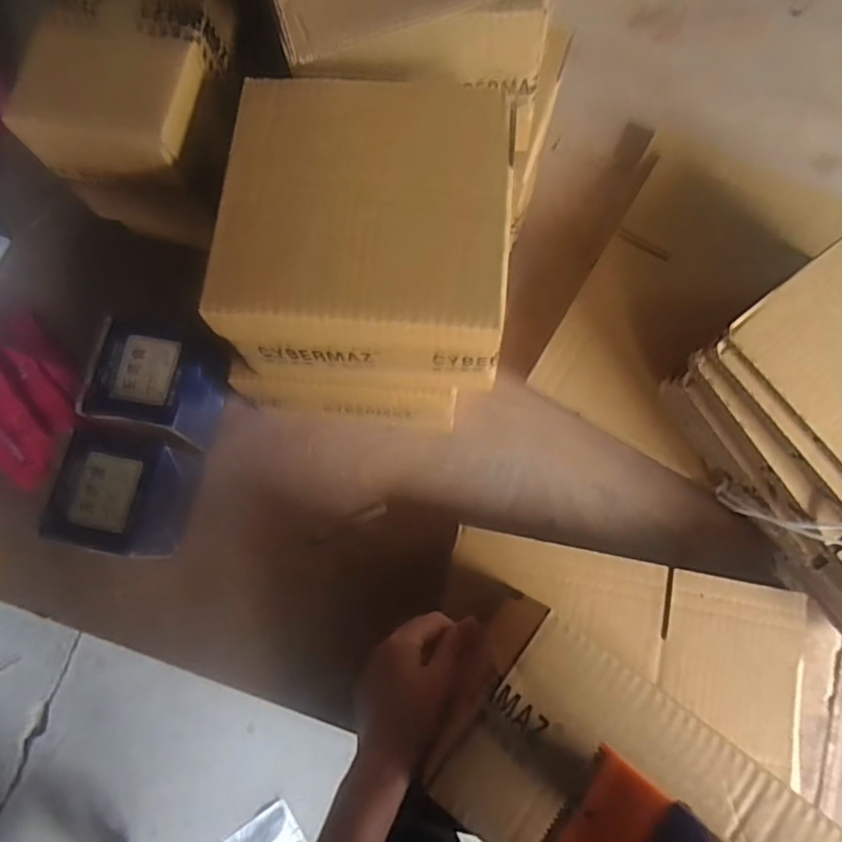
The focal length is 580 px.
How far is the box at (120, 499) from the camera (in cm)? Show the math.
Edges: (56, 474), (190, 511)
True size ≈ 13.7 cm
Size in the image = √((190 − 56)² + (511 − 474)²) = 139 px
Distance from the camera = focal length × true size ÷ size in the image = 580 × 13.7 ÷ 139 = 57.2 cm
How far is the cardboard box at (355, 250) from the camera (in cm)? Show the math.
Edges: (213, 234), (509, 234)
True size ≈ 22.8 cm
Size in the image = 509 − 213 = 296 px
Distance from the camera = focal length × true size ÷ size in the image = 580 × 22.8 ÷ 296 = 44.7 cm
